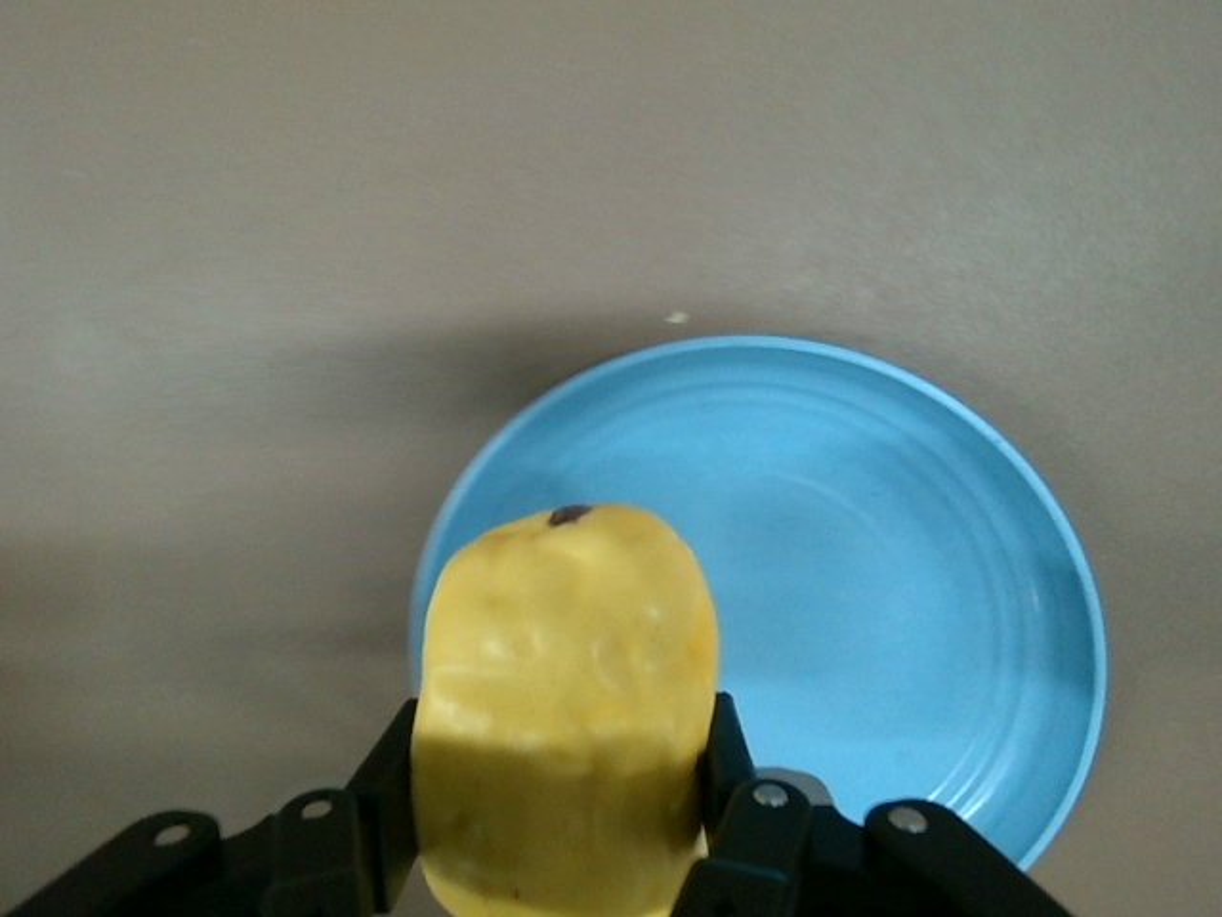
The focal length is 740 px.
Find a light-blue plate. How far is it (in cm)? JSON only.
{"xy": [898, 572], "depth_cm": 21.8}
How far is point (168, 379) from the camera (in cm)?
25.3
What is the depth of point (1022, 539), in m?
0.20
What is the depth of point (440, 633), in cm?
12.9
